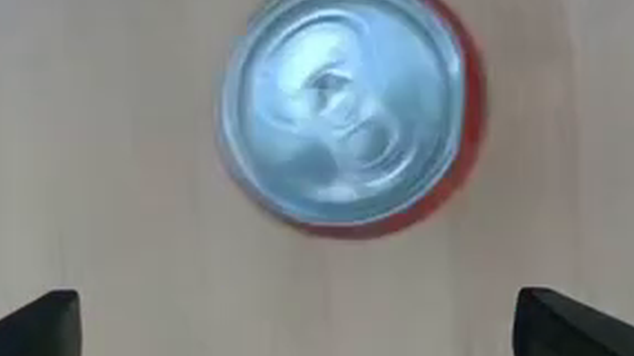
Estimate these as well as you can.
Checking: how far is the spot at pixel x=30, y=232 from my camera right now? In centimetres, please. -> The depth is 29.9 cm.
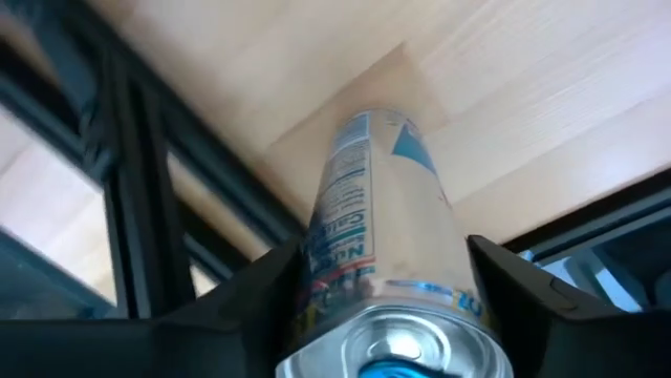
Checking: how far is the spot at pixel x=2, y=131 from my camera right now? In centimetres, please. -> The depth is 21.2 cm.
